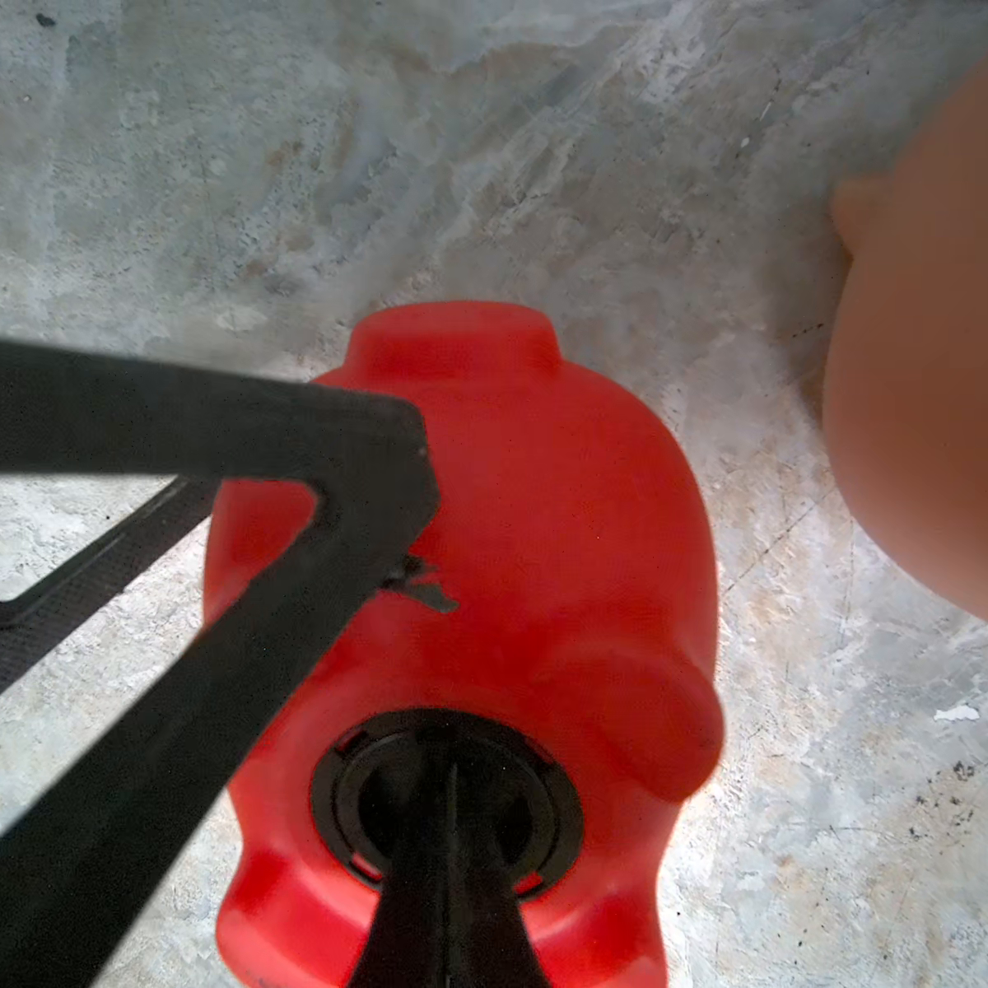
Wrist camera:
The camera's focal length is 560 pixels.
### left/right distance from the fingertips to the black plug at (538, 822)
0.6 inches to the right

### Tell me the distance from the viewpoint to the black plug at (538, 822).
approx. 3.3 inches

